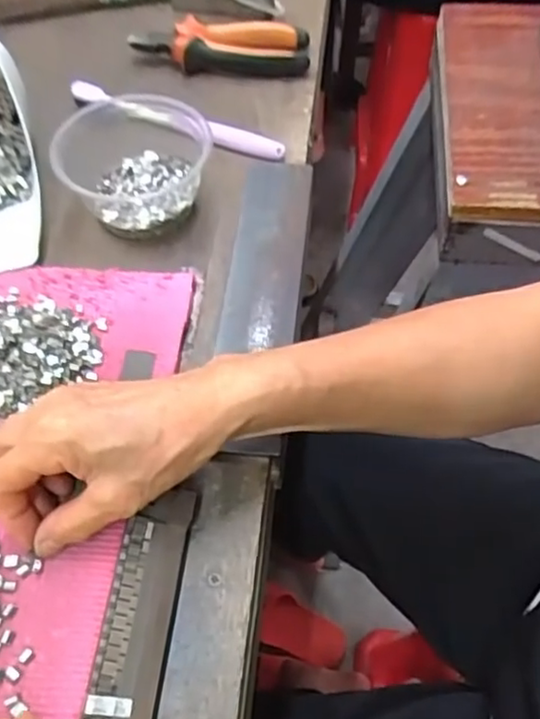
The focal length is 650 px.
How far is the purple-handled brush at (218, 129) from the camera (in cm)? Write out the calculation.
Edges: (70, 89), (285, 155)
Real size across the line of sight ~ 17.8 cm
Size in pixels = sqrt((285 - 70)**2 + (155 - 89)**2) = 225 px
Distance from the camera = focal length * real size / size in pixels = 650 * 17.8 / 225 = 51.4 cm
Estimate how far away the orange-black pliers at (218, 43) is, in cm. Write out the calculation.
Edges: (128, 42), (308, 50)
Real size across the line of sight ~ 15.7 cm
Size in pixels = sqrt((308 - 128)**2 + (50 - 42)**2) = 180 px
Distance from the camera = focal length * real size / size in pixels = 650 * 15.7 / 180 = 56.7 cm
